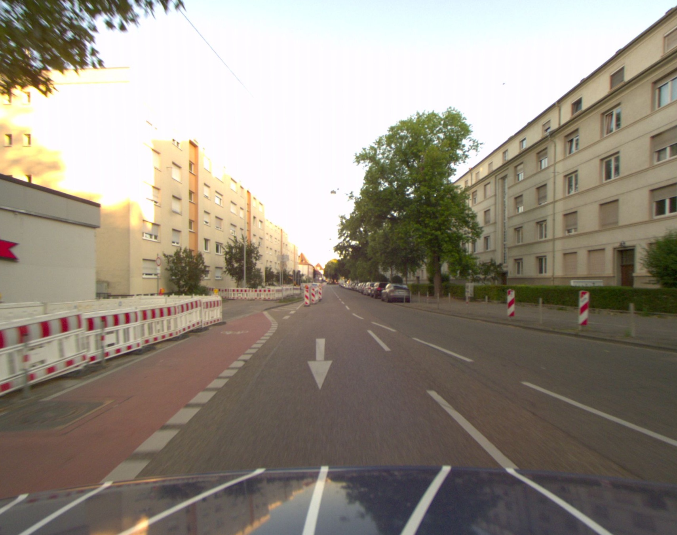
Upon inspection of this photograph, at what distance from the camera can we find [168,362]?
789 centimetres

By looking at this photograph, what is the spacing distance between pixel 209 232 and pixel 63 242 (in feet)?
84.4

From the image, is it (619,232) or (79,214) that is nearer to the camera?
(79,214)

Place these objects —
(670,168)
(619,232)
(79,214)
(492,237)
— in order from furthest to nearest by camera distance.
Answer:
(492,237)
(619,232)
(670,168)
(79,214)

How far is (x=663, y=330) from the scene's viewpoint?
38.3 feet

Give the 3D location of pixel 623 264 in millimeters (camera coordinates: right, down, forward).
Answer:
(17874, -111, 23476)

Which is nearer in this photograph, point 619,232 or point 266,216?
point 619,232

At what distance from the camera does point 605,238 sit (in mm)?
24544

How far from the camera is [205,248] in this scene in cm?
3565

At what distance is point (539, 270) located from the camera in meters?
32.3

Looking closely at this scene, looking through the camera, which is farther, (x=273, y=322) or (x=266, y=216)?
(x=266, y=216)

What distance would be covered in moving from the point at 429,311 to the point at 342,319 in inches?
228

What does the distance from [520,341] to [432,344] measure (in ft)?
8.95

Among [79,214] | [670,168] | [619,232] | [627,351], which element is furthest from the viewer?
[619,232]

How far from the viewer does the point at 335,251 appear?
73.1m

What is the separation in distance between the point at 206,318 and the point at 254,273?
34428 mm

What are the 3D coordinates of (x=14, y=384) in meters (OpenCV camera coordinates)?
(-4.66, 1.68, 4.90)

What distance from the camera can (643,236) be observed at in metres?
21.7

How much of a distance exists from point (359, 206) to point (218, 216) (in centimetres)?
1624

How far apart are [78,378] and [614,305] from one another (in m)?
19.0

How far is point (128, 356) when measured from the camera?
786 cm

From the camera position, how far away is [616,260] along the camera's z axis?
2362 centimetres

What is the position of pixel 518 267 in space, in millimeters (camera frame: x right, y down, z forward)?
(17373, 93, 35908)
